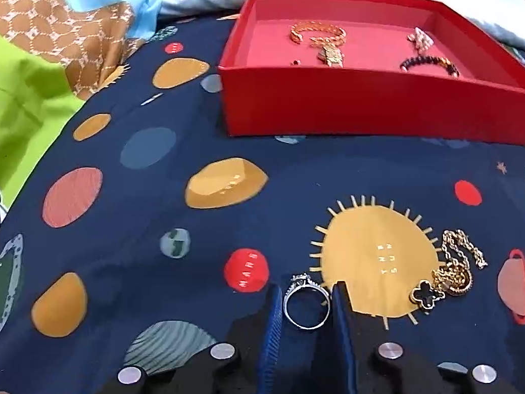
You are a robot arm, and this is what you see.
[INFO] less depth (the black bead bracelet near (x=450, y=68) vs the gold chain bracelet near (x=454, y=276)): the gold chain bracelet
